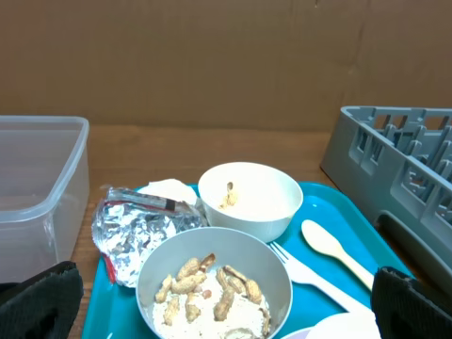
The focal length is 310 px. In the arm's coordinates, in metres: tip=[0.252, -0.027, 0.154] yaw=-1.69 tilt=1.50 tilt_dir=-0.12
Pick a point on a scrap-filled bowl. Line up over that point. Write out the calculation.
Scrap-filled bowl: at (240, 252)
Going straight down, the gripper lands: below the picture
Offset right in the picture ≈ 0.025 m
Offset up in the picture ≈ 0.143 m
Picture right, in the arm's axes = (cos(yaw), sin(yaw)) = (cos(-1.69), sin(-1.69)) = (-0.119, -0.993)
Picture up, in the arm's axes = (-sin(yaw), cos(yaw)) = (0.993, -0.119)
Move = offset right · picture right + offset up · picture up = 0.025 · (-0.119, -0.993) + 0.143 · (0.993, -0.119) = (0.139, -0.042) m
Goal = tip + move = (0.252, -0.027) + (0.139, -0.042) = (0.391, -0.069) m
Distance to move = √(0.139² + (-0.042)²) = 0.145 m
Lined up to begin with (within 0.02 m)? 0.145 ≥ 0.02, so no
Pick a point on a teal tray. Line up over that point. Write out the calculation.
Teal tray: at (115, 319)
Going straight down, the gripper lands: below the picture
Offset right in the picture ≈ -0.076 m
Offset up in the picture ≈ 0.090 m
Picture right, in the arm's axes = (cos(yaw), sin(yaw)) = (cos(-1.69), sin(-1.69)) = (-0.119, -0.993)
Picture up, in the arm's axes = (-sin(yaw), cos(yaw)) = (0.993, -0.119)
Move = offset right · picture right + offset up · picture up = -0.076 · (-0.119, -0.993) + 0.090 · (0.993, -0.119) = (0.098, 0.065) m
Goal = tip + move = (0.252, -0.027) + (0.098, 0.065) = (0.350, 0.038) m
Distance to move = √(0.098² + 0.065²) = 0.118 m
Lined up to begin with (within 0.02 m)? 0.118 ≥ 0.02, so no
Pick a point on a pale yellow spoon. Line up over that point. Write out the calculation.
Pale yellow spoon: at (319, 239)
Going straight down, the gripper lands: below the picture
Offset right in the picture ≈ 0.118 m
Offset up in the picture ≈ 0.191 m
Picture right, in the arm's axes = (cos(yaw), sin(yaw)) = (cos(-1.69), sin(-1.69)) = (-0.119, -0.993)
Picture up, in the arm's axes = (-sin(yaw), cos(yaw)) = (0.993, -0.119)
Move = offset right · picture right + offset up · picture up = 0.118 · (-0.119, -0.993) + 0.191 · (0.993, -0.119) = (0.176, -0.140) m
Goal = tip + move = (0.252, -0.027) + (0.176, -0.140) = (0.428, -0.167) m
Distance to move = √(0.176² + (-0.140)²) = 0.225 m
Lined up to begin with (within 0.02 m)? 0.225 ≥ 0.02, so no
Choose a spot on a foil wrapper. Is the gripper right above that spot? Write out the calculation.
Foil wrapper: at (137, 219)
Going straight down, the gripper lands: below the picture
Offset right in the picture ≈ -0.074 m
Offset up in the picture ≈ 0.161 m
Picture right, in the arm's axes = (cos(yaw), sin(yaw)) = (cos(-1.69), sin(-1.69)) = (-0.119, -0.993)
Picture up, in the arm's axes = (-sin(yaw), cos(yaw)) = (0.993, -0.119)
Move = offset right · picture right + offset up · picture up = -0.074 · (-0.119, -0.993) + 0.161 · (0.993, -0.119) = (0.169, 0.054) m
Goal = tip + move = (0.252, -0.027) + (0.169, 0.054) = (0.421, 0.027) m
Distance to move = √(0.169² + 0.054²) = 0.177 m
Lined up (within 0.02 m)? 0.177 ≥ 0.02, so no
